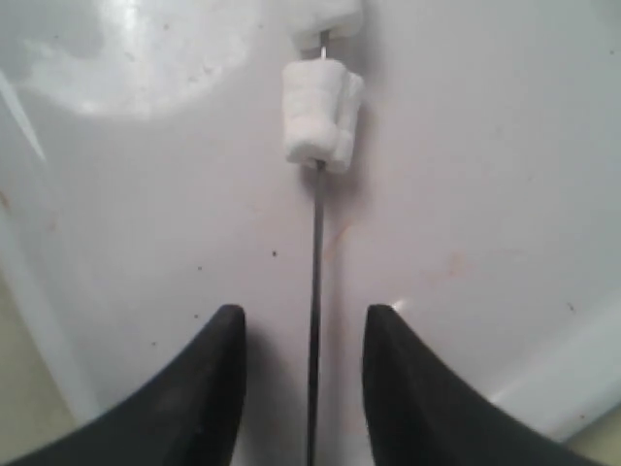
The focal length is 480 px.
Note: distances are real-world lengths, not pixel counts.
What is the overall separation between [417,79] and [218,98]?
0.057m

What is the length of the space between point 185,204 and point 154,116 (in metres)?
0.026

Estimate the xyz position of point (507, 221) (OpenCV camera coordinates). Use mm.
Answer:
(54, 2, 131)

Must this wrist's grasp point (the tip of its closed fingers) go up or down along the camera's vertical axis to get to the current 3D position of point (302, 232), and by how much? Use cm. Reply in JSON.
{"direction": "up", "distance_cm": 2.6}

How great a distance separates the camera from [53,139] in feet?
0.438

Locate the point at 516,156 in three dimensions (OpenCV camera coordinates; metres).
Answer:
(0.057, -0.016, 0.133)

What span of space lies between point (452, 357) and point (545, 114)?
0.237ft

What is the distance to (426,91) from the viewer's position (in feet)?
0.445

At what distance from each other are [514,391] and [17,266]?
0.432 ft

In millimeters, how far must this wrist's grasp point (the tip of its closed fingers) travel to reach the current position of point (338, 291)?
16

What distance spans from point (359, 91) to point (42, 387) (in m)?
0.114

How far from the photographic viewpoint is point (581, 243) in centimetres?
13.1

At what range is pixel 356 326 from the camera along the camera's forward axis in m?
0.128

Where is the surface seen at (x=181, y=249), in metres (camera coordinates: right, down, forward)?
(-0.035, 0.010, 0.130)

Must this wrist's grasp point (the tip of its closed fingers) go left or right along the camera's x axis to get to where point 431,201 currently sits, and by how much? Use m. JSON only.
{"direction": "right", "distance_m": 0.034}

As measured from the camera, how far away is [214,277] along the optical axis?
129 mm

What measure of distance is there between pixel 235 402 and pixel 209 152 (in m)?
0.067

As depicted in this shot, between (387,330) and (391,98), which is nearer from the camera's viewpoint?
(387,330)

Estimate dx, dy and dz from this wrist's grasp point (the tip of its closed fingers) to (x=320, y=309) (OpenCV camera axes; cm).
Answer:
(0.4, -0.6, 0.8)

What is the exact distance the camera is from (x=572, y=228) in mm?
131

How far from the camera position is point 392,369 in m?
0.088

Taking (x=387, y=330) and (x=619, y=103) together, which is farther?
(x=619, y=103)

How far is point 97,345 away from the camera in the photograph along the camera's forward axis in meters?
0.125

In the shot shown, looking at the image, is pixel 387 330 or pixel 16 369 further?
pixel 16 369

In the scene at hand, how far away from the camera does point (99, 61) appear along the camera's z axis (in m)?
0.136
